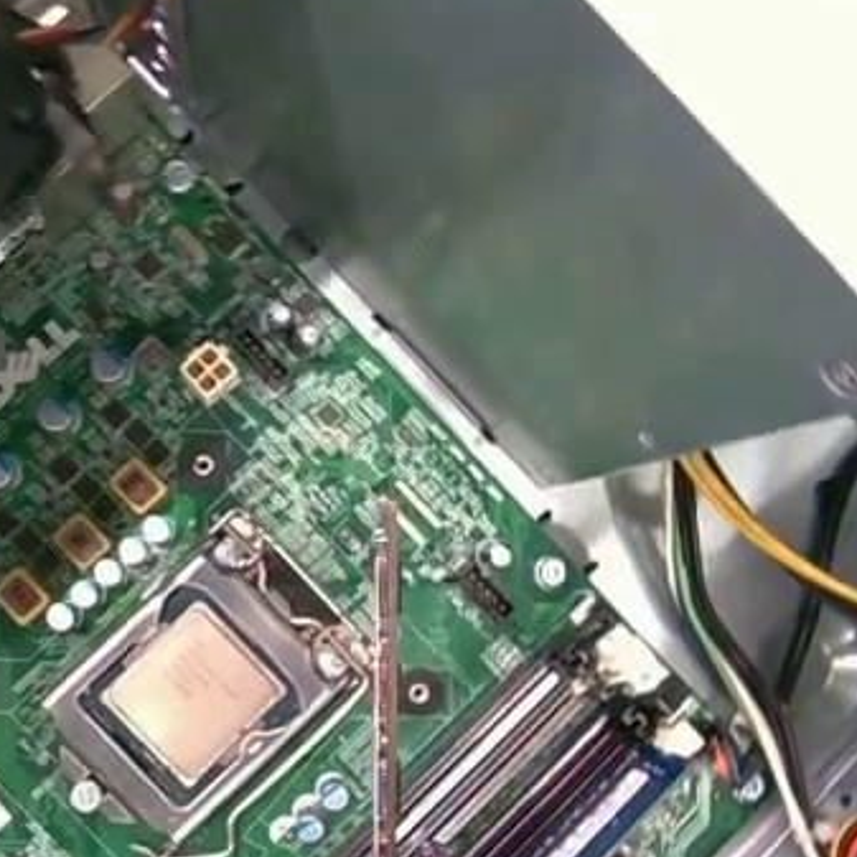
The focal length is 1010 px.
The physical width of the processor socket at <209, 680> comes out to five centimetres.
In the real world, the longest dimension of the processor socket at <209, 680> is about seven centimetres.
